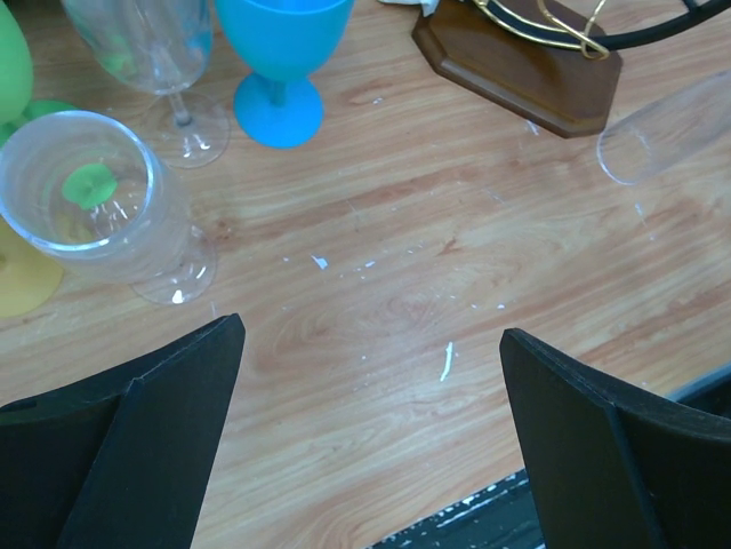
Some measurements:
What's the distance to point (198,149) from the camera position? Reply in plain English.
Roughly 363 millimeters from the viewpoint.
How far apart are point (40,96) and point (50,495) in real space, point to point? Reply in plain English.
They're about 391 millimeters apart.
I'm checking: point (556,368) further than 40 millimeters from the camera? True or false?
true
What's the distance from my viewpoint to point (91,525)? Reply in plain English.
75 millimeters, roughly.
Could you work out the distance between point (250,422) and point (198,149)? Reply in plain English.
Somewhere around 223 millimeters.
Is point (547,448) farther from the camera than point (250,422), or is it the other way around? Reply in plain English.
It's point (250,422).
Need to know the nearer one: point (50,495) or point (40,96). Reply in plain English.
That would be point (50,495).
